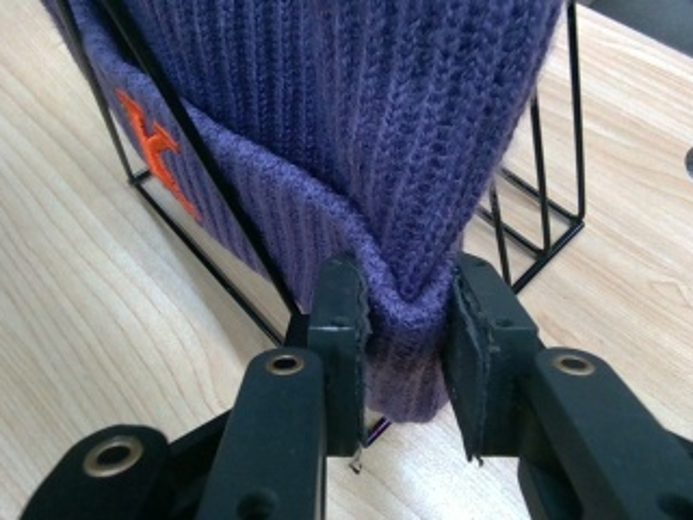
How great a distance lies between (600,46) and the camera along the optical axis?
12.66 inches

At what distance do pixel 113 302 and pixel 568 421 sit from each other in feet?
0.728

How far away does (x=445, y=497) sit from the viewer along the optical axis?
18.1 cm

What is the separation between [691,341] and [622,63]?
0.659 ft

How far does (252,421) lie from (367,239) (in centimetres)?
3.9

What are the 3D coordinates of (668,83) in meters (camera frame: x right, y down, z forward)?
(0.212, -0.117, 0.301)

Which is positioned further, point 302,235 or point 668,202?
point 668,202

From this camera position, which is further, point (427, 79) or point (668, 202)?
point (668, 202)

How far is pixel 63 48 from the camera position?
32.9cm

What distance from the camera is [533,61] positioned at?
61mm

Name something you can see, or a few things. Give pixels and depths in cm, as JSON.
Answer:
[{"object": "folded cuff", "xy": [403, 315], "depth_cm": 7.8}]

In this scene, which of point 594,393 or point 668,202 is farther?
point 668,202

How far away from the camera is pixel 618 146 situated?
0.273 metres

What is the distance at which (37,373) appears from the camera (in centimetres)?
21.2

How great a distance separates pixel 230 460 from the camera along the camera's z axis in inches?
1.95

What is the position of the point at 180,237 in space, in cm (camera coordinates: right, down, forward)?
(-8.5, -1.2, 24.5)

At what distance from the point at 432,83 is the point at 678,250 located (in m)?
0.234

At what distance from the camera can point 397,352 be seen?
0.084 metres
